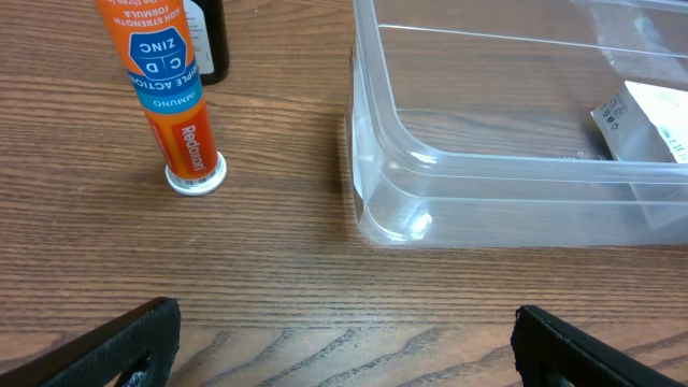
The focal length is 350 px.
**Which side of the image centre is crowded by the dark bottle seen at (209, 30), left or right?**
left

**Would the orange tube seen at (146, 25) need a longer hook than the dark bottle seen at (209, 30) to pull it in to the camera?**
no

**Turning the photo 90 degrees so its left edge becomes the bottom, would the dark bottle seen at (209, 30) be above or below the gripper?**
below

